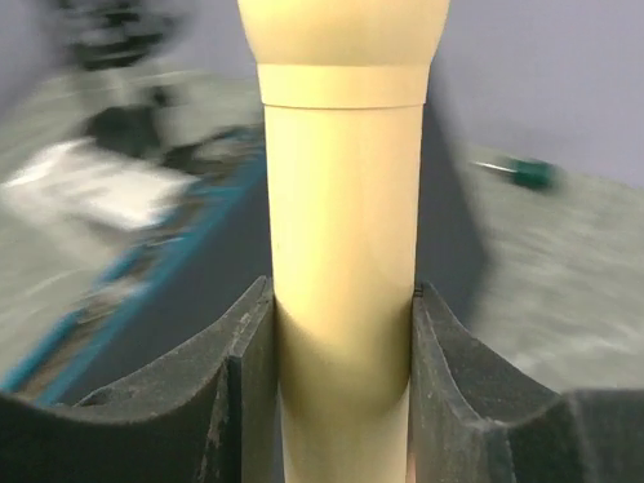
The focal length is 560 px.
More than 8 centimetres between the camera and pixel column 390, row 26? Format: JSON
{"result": true}
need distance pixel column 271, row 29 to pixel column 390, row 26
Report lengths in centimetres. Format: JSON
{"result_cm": 2.2}
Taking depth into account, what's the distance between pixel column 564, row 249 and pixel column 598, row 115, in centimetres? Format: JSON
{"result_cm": 15.7}
